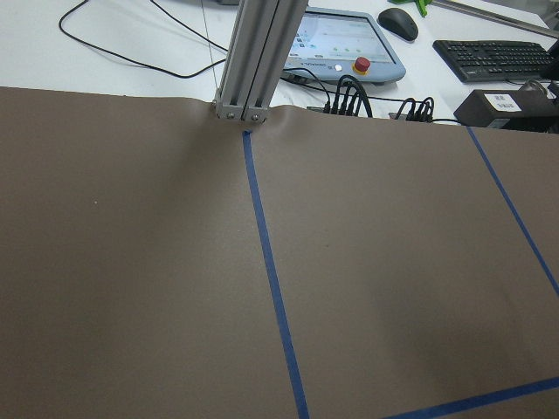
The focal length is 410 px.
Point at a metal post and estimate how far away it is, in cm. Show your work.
Position in the image: (249, 61)
Endpoints: (228, 49), (284, 64)
Span in pixels = √((284 − 228)² + (64 − 49)²) = 58 px
Physical span ≈ 6.5 cm
Distance from the camera = focal length × physical span / span in pixels = 410 × 6.5 / 58 = 45.9 cm
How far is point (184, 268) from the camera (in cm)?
40.0
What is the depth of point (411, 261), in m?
0.492
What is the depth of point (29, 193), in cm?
39.3
